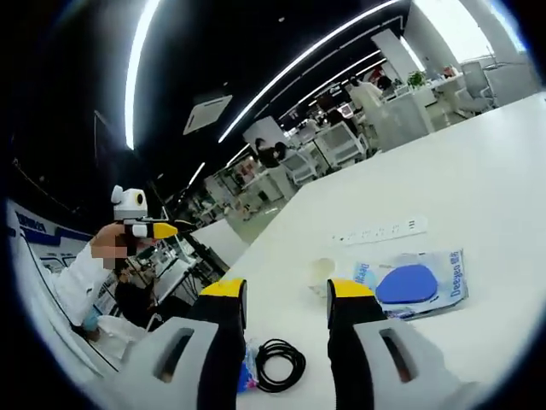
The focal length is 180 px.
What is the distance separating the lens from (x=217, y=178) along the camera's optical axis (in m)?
5.032

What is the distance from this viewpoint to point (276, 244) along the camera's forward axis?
0.700 m

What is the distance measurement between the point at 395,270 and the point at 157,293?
33.39 inches

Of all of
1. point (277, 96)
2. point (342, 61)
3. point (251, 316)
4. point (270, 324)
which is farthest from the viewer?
point (277, 96)

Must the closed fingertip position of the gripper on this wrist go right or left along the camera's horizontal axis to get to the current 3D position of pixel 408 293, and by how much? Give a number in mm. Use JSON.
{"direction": "right", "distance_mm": 187}

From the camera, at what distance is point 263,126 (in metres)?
5.444

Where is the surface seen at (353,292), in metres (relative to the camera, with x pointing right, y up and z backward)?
(0.038, -0.051, -0.083)

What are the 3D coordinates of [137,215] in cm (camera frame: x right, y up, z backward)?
(-30.6, -3.5, -28.8)

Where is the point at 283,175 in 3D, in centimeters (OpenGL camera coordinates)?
(1.3, 49.8, -383.2)

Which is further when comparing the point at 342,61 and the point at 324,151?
the point at 342,61

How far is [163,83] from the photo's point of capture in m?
1.664

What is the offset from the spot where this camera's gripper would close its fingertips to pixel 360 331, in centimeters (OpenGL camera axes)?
(1.8, 0.6, 7.8)

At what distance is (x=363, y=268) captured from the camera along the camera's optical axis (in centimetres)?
30.7

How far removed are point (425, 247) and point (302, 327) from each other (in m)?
0.289

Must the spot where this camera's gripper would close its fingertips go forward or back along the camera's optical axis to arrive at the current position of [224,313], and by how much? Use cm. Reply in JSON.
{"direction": "back", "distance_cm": 6.3}

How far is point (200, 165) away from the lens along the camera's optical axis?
5.027 metres

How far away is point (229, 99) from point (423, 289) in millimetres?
3728

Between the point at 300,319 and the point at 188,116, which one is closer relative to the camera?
the point at 300,319

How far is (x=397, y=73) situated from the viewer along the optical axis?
10.890 ft

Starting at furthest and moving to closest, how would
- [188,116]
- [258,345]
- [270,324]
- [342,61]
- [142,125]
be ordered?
[342,61], [188,116], [142,125], [270,324], [258,345]

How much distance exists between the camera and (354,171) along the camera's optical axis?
34.02 inches

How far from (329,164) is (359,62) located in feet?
11.559

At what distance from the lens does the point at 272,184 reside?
4390 mm

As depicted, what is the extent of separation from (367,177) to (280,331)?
0.655 m

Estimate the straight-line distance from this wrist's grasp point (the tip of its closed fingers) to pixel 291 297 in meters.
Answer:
0.321

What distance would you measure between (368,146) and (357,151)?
530 mm

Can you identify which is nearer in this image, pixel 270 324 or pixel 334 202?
pixel 270 324
